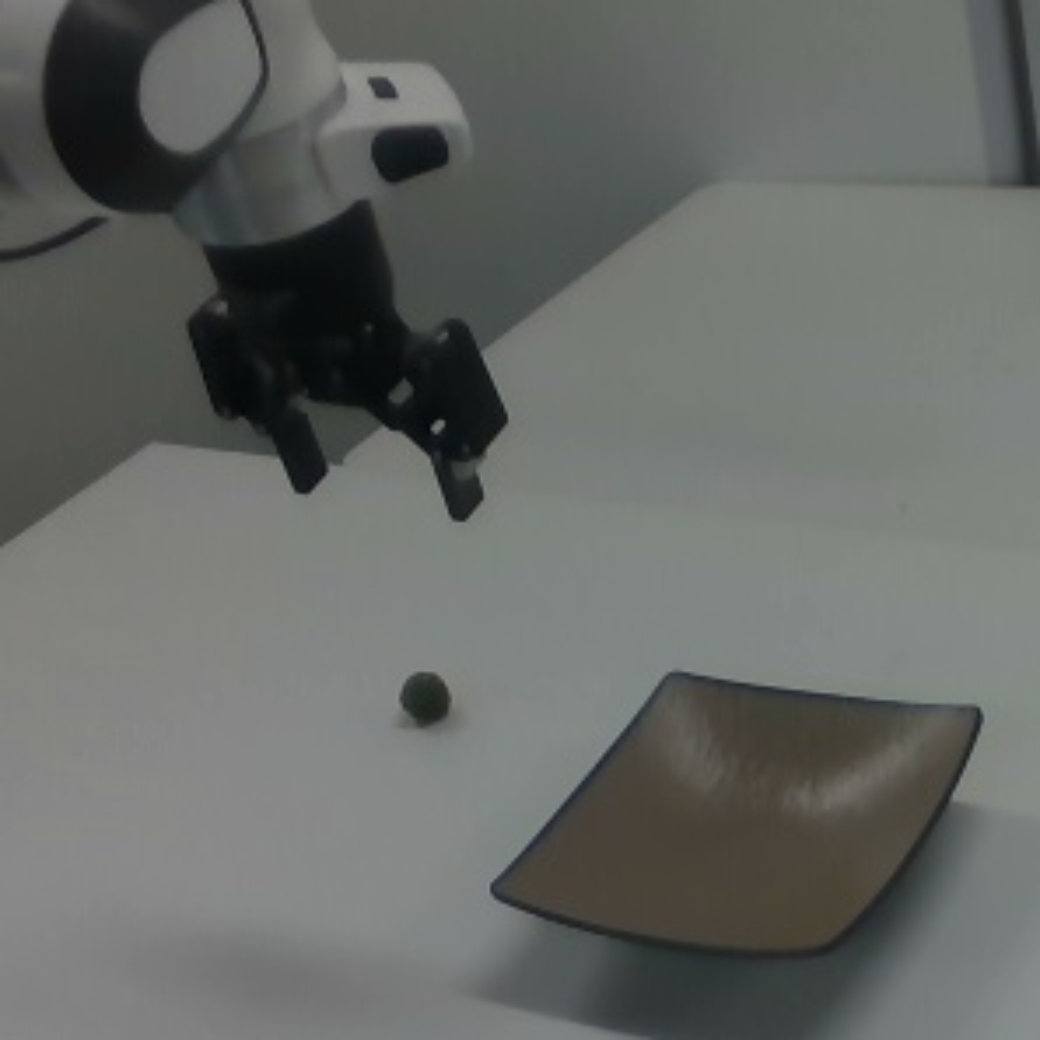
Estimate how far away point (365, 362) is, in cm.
96.7
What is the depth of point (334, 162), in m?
0.893
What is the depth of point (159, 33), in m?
0.771
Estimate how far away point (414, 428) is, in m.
0.984
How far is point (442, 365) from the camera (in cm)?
95.0
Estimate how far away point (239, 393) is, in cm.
102.5
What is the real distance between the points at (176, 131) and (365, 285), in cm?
16.1
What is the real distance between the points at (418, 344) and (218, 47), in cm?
18.6
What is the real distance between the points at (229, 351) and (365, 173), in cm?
14.3
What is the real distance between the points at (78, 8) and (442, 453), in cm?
28.1
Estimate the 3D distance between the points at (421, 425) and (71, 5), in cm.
27.0
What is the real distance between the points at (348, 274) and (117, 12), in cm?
18.4
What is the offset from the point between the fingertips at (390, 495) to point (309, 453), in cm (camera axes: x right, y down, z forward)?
-4.2, -2.1, 0.8
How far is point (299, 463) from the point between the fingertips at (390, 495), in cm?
4.8
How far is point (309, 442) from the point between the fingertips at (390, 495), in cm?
5.0
